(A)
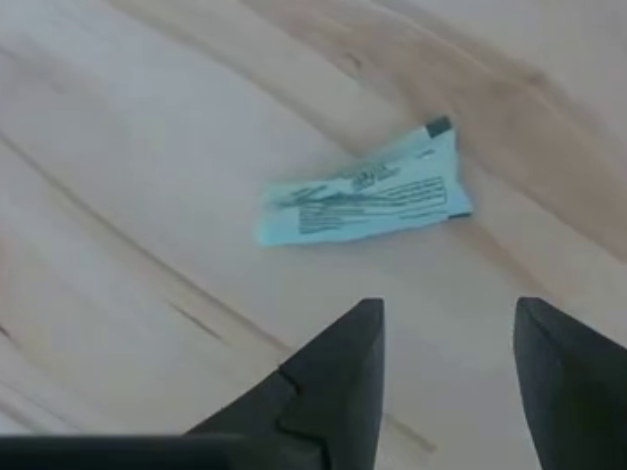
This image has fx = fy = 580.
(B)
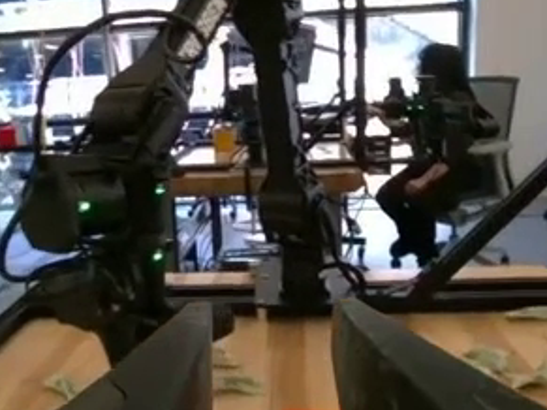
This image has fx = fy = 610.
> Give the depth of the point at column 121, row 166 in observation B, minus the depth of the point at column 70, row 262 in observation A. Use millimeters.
290 mm
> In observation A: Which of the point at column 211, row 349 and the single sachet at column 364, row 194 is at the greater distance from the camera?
The point at column 211, row 349
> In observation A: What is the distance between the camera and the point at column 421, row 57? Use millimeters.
Around 162 mm
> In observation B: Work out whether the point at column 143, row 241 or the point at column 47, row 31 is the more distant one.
The point at column 47, row 31
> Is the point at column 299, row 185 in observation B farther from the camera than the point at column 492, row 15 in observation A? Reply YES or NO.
YES
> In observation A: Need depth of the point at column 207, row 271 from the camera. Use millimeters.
Around 182 mm
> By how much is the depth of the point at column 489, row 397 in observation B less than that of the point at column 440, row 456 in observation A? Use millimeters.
106 mm
